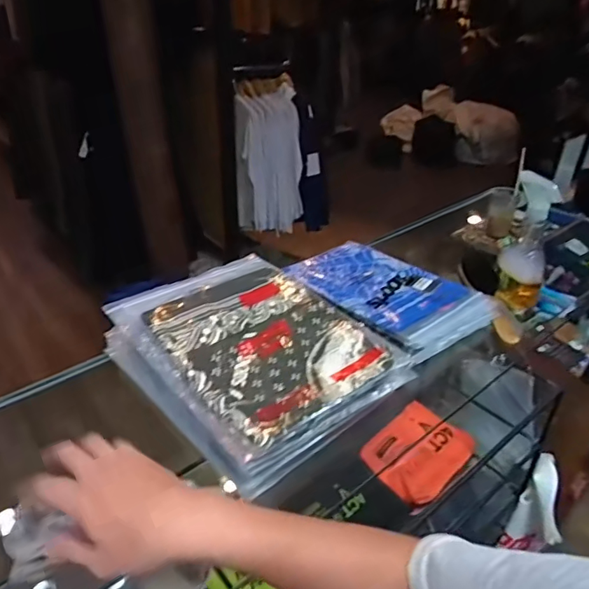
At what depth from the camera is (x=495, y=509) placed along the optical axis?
141.8 centimetres

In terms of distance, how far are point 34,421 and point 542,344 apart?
183.9cm

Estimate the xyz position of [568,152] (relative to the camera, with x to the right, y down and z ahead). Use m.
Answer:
(0.892, -0.460, 1.669)

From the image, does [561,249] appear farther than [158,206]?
No

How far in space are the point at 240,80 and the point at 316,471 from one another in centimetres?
206.0

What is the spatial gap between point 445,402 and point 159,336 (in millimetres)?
1102

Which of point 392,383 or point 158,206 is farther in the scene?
point 158,206

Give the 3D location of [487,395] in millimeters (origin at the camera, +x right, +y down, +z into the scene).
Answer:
(551, 289, 1456)

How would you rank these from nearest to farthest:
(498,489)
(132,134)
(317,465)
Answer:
(317,465) < (498,489) < (132,134)

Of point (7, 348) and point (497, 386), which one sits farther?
point (7, 348)

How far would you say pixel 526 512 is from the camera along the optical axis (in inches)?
49.54

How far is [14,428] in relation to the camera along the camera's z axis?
6.338 ft

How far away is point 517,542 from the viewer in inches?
50.95

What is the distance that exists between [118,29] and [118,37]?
0.104 ft

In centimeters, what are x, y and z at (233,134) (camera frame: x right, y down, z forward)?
(-32.3, -84.4, 263.9)

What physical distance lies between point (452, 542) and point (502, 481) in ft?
3.754

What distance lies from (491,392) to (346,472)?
52.3 cm

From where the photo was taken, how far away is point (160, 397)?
0.643 m

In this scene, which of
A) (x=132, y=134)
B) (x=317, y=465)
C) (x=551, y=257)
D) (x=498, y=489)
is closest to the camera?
(x=317, y=465)

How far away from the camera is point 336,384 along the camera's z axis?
604 millimetres

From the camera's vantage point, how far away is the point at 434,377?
1522 mm

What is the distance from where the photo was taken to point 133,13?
6.817 feet

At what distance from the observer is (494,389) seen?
56.87 inches
